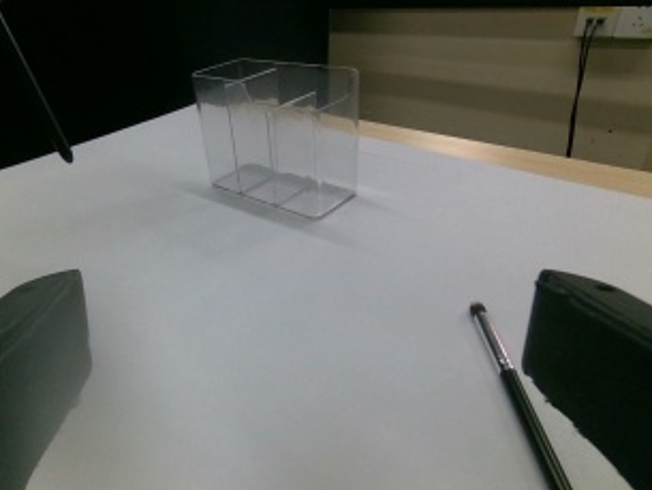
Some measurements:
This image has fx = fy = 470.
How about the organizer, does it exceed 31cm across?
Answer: no
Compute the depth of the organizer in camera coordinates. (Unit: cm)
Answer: around 32.8cm
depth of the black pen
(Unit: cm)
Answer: around 16.9cm
